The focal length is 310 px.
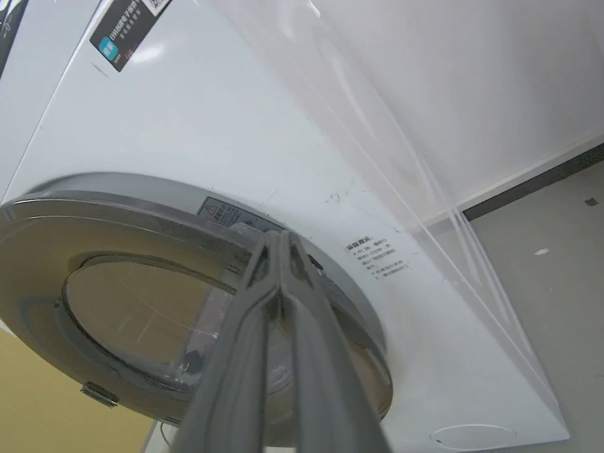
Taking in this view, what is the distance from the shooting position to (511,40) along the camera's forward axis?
22.45 inches

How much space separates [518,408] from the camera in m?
0.390

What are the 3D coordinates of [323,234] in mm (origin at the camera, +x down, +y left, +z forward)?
(6, -16, 243)

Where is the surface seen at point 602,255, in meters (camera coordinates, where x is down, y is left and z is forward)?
(0.052, -0.540, 0.585)

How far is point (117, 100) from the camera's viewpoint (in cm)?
19.6

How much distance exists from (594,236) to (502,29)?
1.379 ft

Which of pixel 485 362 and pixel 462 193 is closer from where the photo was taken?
pixel 485 362

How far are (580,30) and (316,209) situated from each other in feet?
2.162

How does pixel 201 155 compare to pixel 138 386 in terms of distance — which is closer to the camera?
pixel 201 155

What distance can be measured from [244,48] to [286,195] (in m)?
0.097

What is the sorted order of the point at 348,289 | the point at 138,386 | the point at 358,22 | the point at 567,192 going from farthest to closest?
the point at 567,192 → the point at 358,22 → the point at 138,386 → the point at 348,289

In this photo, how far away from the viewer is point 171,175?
22.7 centimetres

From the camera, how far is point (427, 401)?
404 mm

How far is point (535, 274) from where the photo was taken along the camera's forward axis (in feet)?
2.110

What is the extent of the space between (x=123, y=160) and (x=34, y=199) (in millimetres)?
75

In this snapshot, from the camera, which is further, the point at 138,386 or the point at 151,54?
the point at 138,386

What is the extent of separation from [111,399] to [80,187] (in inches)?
16.07

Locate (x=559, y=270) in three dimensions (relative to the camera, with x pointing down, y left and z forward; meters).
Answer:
(0.083, -0.486, 0.617)

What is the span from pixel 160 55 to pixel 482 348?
37.1 cm

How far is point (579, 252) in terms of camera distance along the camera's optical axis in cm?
61.3

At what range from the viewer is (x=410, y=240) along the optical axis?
0.239m

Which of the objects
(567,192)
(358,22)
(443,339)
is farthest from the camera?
(567,192)

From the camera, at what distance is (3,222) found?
237 mm
